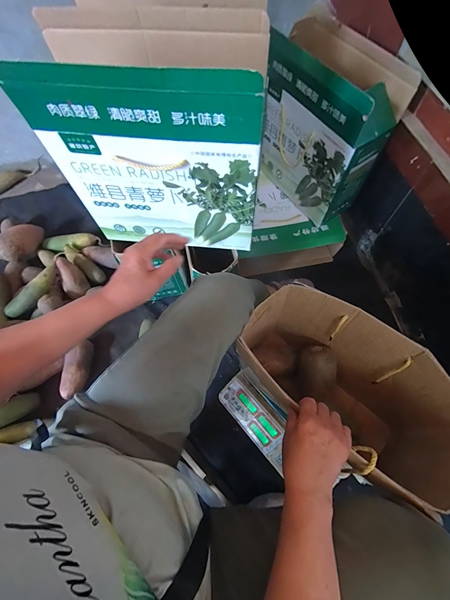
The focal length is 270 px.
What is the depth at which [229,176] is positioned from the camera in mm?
437

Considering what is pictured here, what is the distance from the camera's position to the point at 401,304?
76.3cm

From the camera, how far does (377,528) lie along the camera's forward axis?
315 millimetres

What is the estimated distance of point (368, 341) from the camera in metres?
0.50

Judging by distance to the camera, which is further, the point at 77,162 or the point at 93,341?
the point at 93,341

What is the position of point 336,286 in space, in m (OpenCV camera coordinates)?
(0.372, -0.047, 0.892)

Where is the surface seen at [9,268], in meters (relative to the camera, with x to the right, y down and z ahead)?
(-0.708, -0.105, 0.878)

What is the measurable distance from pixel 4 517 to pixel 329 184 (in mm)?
778

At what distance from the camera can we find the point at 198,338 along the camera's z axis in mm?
381

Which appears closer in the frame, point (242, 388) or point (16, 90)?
point (16, 90)

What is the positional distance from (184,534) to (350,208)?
3.017ft

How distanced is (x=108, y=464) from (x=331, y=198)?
0.72m

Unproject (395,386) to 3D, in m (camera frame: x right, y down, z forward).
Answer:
(0.333, 0.168, 0.522)

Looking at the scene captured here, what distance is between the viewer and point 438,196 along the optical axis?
0.54 m

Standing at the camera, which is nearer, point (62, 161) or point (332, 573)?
point (332, 573)

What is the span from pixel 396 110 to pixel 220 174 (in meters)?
0.44

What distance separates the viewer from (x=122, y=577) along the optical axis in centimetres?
21.1

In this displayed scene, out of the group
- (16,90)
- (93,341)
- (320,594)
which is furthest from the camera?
(93,341)

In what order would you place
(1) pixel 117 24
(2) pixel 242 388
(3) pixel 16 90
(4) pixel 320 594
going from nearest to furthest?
(4) pixel 320 594
(3) pixel 16 90
(1) pixel 117 24
(2) pixel 242 388

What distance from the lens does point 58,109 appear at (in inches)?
14.37

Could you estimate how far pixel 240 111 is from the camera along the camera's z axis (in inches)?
13.31

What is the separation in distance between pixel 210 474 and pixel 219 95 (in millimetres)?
748

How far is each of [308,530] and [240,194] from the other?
0.47 metres
